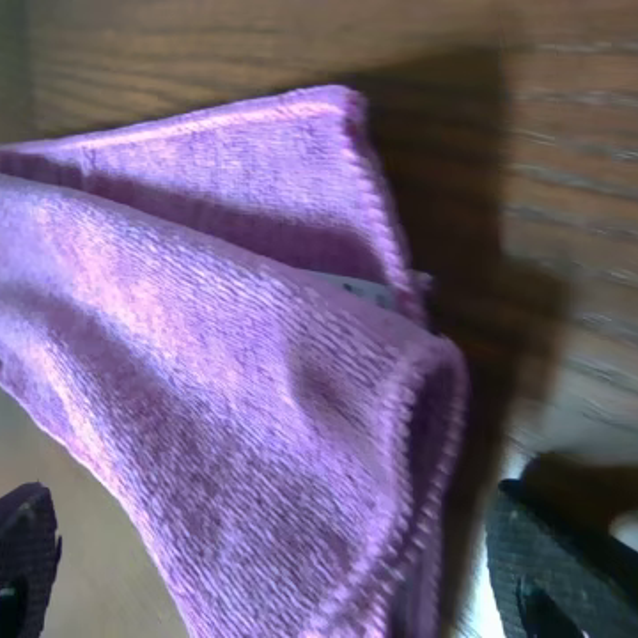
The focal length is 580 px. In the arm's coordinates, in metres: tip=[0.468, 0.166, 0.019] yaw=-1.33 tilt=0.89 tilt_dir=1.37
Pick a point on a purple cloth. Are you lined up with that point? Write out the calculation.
Purple cloth: pixel (245, 396)
Where the gripper would land if lowered vertically: (335, 499)
Error right in the picture ≈ -0.027 m
Error up in the picture ≈ 0.015 m
Picture right, in the arm's axes = (cos(yaw), sin(yaw)) = (cos(-1.33), sin(-1.33)) = (0.238, -0.971)
Picture up, in the arm's axes = (-sin(yaw), cos(yaw)) = (0.971, 0.238)
Move = error right × picture right + error up × picture up = -0.027 × (0.238, -0.971) + 0.015 × (0.971, 0.238) = (0.008, 0.030) m
New position = tip + move = (0.468, 0.166) + (0.008, 0.030) = (0.476, 0.196) m
Length of the move = √(0.008² + 0.030²) = 0.031 m
Lined up (within 0.02 m)? 0.031 ≥ 0.02, so no
